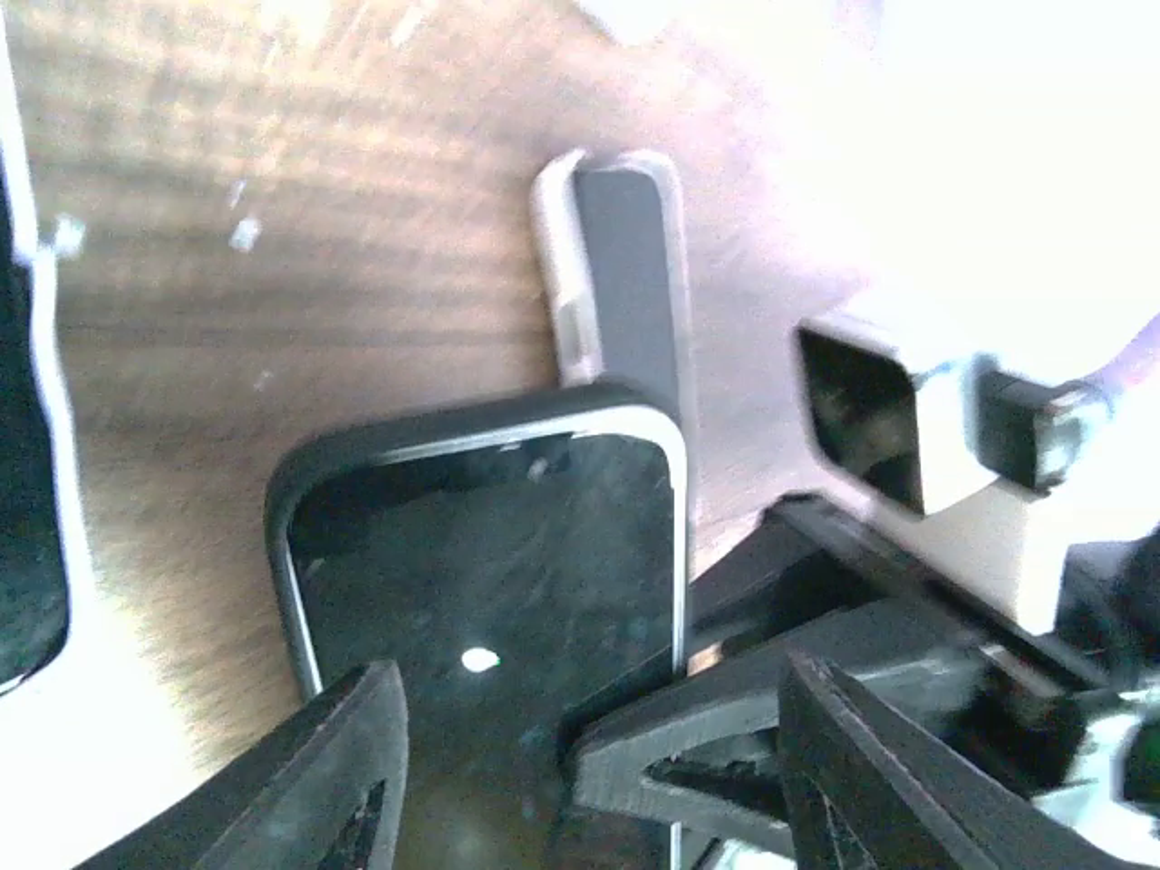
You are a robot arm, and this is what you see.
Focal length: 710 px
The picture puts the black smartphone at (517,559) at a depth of 125 mm.
